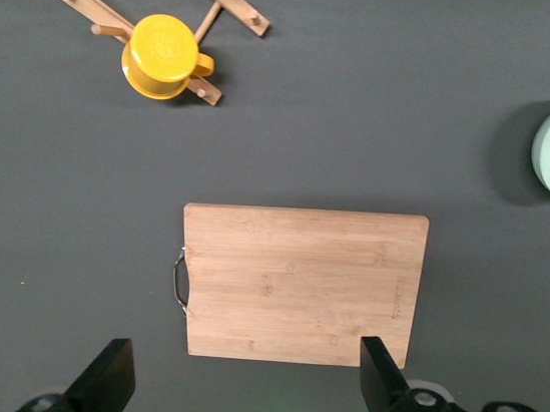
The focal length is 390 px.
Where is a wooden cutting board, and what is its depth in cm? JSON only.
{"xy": [291, 284], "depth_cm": 55.1}
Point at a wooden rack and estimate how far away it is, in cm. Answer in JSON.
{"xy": [119, 23], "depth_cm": 42.7}
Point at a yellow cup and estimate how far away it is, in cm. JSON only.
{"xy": [161, 56], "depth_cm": 38.5}
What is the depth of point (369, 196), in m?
0.523
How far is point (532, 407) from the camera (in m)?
0.606
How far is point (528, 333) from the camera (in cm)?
57.0
